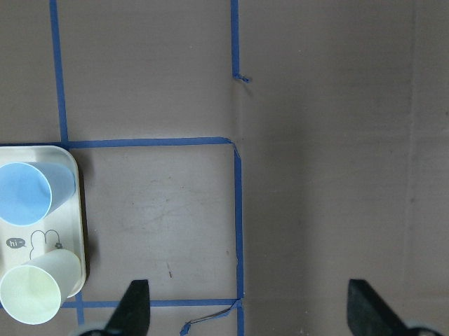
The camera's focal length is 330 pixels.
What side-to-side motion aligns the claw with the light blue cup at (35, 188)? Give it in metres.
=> left: 0.281 m
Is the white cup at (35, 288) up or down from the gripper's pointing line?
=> down
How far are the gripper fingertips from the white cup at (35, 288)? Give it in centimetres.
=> 41.8 cm
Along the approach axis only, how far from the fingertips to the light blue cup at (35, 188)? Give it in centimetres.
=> 29.2 cm
